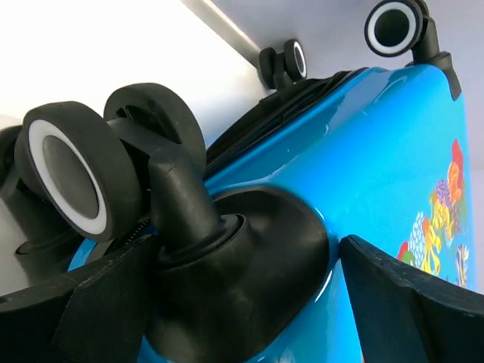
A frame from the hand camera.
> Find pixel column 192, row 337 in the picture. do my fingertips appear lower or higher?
In the picture, the fingertips appear higher than pixel column 192, row 337.
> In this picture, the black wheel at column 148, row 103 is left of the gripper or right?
Hmm, left.
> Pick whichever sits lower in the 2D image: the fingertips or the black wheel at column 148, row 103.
In the 2D image, the fingertips appear lower than the black wheel at column 148, row 103.
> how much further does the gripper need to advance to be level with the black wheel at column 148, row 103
Around 3.0 centimeters to go.
